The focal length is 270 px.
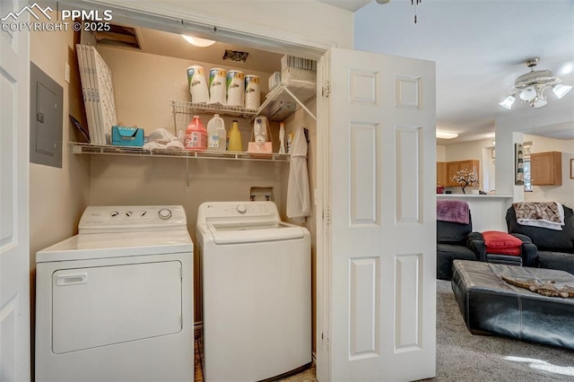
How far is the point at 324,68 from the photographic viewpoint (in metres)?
1.64

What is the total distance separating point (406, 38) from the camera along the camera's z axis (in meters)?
2.35

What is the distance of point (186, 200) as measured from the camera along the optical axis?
93.2 inches

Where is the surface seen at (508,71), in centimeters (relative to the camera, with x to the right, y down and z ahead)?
(241, -130, 298)

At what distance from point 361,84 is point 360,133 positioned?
0.29 meters

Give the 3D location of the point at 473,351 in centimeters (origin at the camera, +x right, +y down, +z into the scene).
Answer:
(136, 117, 201)

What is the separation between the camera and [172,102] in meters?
2.23

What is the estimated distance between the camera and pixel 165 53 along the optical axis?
2.26 meters

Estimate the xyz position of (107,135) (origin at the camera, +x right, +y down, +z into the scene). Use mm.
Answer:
(-1235, -379, 1883)

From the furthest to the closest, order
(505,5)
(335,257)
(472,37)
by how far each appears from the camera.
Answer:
(472,37) > (505,5) > (335,257)

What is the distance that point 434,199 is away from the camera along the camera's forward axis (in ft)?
5.62

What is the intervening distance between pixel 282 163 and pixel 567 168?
625 cm

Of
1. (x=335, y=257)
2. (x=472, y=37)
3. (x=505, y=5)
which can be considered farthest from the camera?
(x=472, y=37)

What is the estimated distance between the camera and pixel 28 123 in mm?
1028

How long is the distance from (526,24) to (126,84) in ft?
10.4

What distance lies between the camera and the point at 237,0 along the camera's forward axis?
143 centimetres

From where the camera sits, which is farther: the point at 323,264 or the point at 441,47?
the point at 441,47

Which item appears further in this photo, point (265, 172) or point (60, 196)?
point (265, 172)

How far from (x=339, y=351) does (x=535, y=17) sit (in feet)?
8.96

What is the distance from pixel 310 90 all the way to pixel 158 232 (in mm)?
1457

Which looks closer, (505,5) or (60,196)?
(60,196)

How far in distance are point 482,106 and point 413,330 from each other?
3955mm

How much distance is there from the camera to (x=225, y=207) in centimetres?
217
